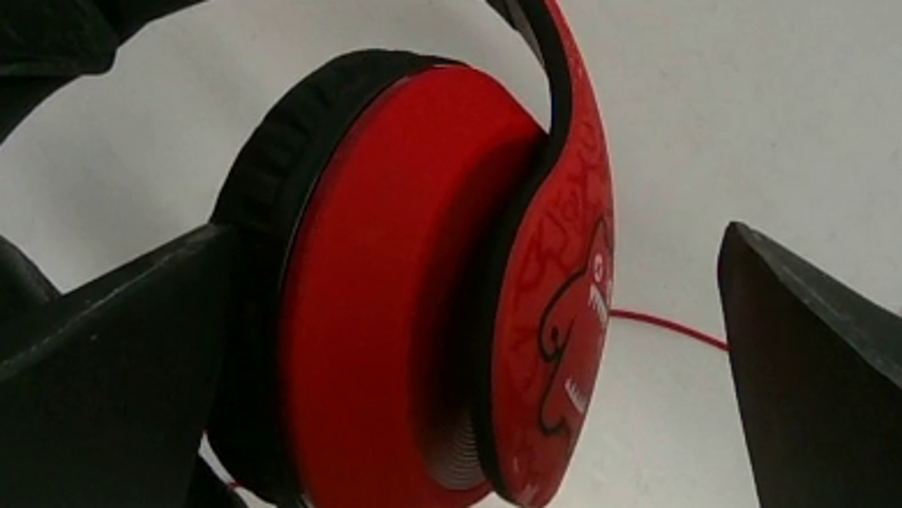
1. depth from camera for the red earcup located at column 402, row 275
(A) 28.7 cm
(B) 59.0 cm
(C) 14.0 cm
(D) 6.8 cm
C
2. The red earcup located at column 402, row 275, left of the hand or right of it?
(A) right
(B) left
B
